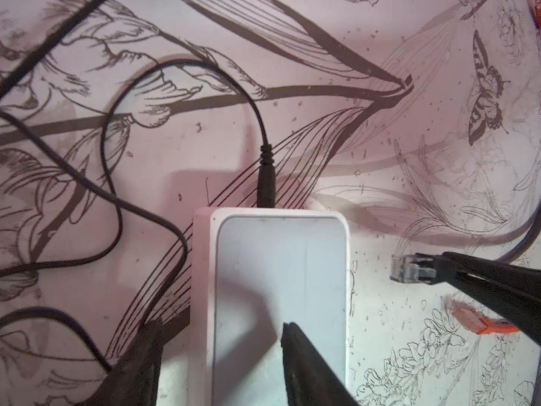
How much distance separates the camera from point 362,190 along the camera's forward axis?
0.17 m

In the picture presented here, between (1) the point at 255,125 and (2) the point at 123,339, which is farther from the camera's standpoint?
(1) the point at 255,125

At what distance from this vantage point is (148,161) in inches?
3.78

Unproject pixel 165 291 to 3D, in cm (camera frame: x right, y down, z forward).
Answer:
(-4.4, 3.4, 10.0)

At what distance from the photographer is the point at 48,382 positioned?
77mm

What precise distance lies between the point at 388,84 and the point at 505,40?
0.17 m

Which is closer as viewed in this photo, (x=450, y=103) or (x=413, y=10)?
(x=413, y=10)

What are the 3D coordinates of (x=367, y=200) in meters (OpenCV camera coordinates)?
(0.057, -0.002, 0.168)

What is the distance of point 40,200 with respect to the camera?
0.07 metres

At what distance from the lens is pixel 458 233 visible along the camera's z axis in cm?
22.3

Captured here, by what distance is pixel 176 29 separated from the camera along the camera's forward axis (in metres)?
0.10

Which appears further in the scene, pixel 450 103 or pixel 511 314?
pixel 450 103

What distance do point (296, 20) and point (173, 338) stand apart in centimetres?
16.1

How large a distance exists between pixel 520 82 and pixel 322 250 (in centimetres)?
29.5

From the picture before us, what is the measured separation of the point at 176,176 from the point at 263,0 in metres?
0.10

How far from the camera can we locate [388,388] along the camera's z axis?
0.18 m

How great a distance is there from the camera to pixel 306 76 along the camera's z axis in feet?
0.47

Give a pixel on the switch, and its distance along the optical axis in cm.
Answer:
(278, 277), 10.5 cm
